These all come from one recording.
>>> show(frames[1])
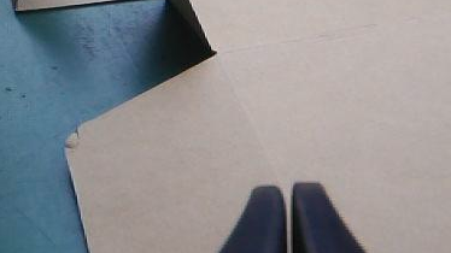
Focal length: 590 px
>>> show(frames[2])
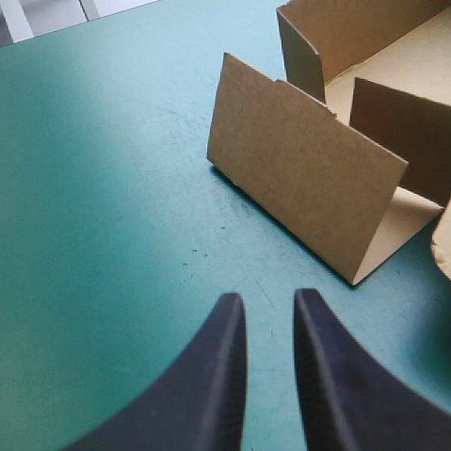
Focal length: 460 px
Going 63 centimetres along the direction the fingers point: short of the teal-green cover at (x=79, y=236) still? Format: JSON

{"estimate": false}

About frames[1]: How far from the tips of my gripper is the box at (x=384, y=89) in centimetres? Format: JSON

{"estimate_cm": 29.4}

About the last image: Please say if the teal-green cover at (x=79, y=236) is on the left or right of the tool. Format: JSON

{"estimate": "left"}

